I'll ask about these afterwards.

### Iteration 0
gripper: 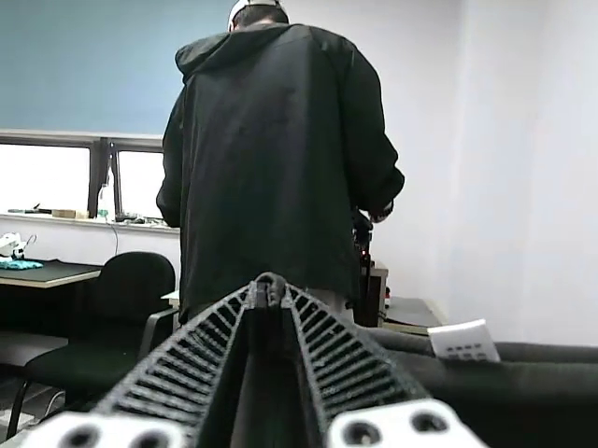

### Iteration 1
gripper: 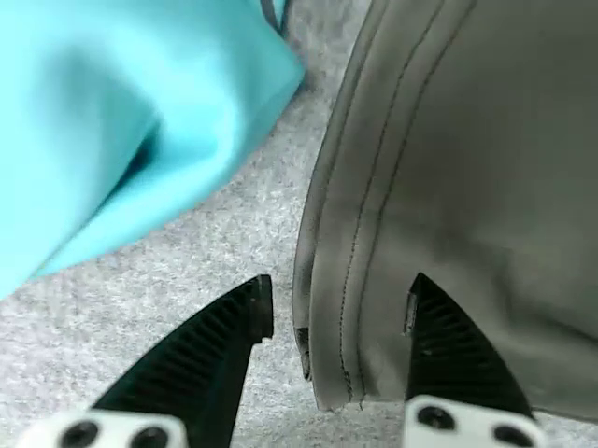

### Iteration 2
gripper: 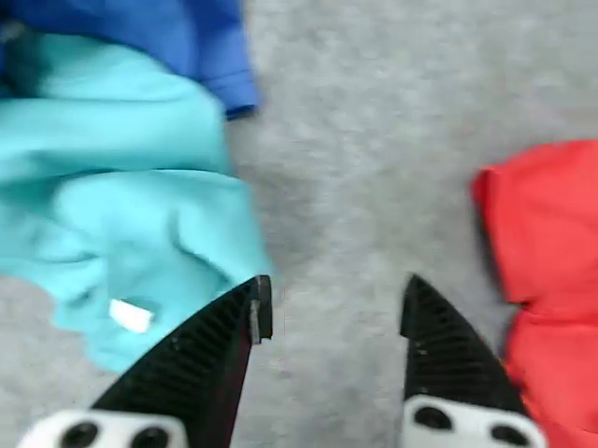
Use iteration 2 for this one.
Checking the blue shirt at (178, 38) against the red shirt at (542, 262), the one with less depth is the blue shirt.
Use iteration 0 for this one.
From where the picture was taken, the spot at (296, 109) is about 0.67 meters away.
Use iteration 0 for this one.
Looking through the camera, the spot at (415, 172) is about 2.08 meters away.
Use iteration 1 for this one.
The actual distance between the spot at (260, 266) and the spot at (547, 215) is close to 0.10 meters.
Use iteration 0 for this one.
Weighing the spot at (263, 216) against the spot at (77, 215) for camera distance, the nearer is the spot at (263, 216).
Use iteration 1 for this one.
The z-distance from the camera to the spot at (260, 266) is 0.16 meters.
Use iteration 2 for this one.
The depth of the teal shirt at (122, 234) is 0.18 meters.
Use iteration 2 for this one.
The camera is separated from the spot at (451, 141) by 0.24 meters.
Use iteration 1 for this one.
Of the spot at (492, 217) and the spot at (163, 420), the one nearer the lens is the spot at (163, 420).
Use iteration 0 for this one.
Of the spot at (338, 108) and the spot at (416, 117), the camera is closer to the spot at (338, 108).
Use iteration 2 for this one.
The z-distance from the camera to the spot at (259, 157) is 0.23 meters.
